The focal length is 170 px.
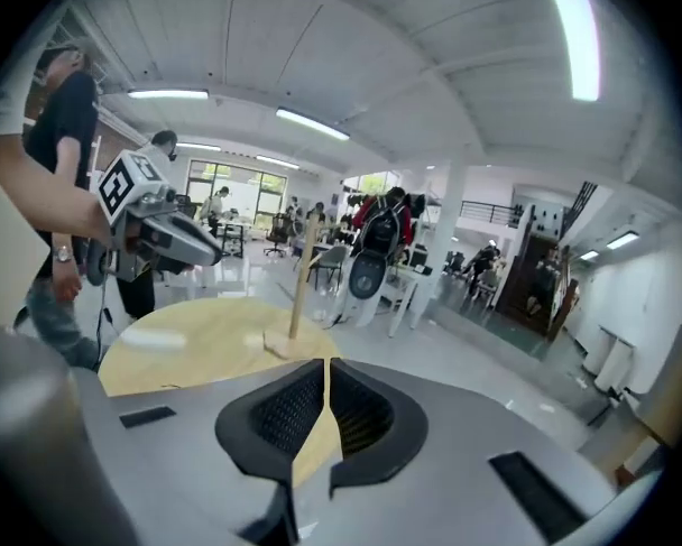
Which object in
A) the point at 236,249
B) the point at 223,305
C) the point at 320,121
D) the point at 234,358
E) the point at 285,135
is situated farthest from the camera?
the point at 236,249

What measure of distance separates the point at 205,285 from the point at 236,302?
2.002 meters

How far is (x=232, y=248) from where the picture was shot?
3823mm

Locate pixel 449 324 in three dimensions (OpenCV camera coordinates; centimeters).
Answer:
(173.6, 81.8, 241.4)

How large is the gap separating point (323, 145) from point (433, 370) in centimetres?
448.1

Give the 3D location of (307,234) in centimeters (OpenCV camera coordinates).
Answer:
(-7.6, -8.9, 38.2)

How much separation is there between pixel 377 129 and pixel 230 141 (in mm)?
3244

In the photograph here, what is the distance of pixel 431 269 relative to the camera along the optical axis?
6.768ft

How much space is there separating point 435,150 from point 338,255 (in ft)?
8.607

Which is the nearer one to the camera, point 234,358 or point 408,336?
point 234,358

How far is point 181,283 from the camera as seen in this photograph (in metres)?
1.763

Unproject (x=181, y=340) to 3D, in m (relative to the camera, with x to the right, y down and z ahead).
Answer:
(-0.412, 0.175, 0.318)

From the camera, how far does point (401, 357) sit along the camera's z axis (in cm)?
163.5

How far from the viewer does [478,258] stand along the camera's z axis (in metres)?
3.737

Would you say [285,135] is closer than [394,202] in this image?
No

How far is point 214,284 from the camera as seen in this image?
2.070 meters

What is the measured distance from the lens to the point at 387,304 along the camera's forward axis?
2905mm

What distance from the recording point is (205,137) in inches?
100.51

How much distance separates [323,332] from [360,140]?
11.403ft

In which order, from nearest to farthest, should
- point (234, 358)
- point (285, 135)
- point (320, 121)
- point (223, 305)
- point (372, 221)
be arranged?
point (234, 358)
point (223, 305)
point (372, 221)
point (320, 121)
point (285, 135)

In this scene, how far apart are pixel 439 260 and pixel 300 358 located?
2.863 m

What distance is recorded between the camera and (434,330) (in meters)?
2.342

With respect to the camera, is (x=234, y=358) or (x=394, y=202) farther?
(x=394, y=202)
